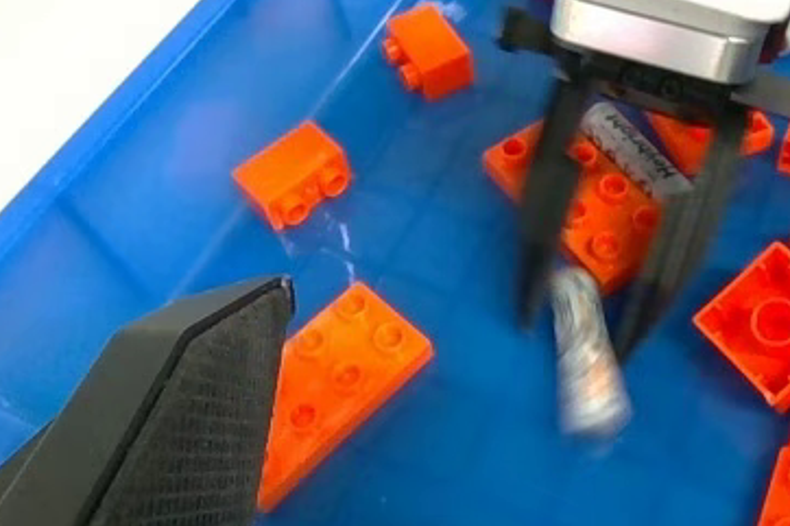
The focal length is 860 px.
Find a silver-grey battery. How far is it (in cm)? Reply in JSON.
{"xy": [592, 402], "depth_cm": 21.0}
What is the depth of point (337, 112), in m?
0.28
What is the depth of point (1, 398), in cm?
19.0
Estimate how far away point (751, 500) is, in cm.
20.0
